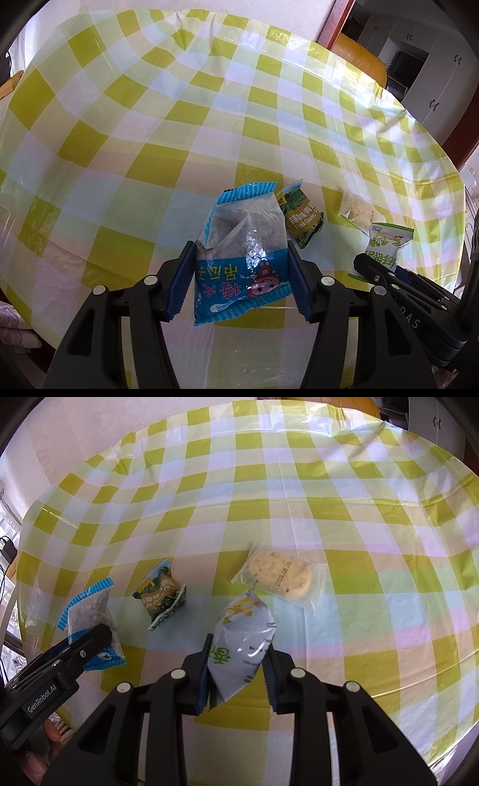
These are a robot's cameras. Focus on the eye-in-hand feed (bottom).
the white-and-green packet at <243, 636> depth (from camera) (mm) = 87
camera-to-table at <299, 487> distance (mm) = 244
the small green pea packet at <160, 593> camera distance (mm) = 154
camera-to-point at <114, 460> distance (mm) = 315
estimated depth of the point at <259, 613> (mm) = 95
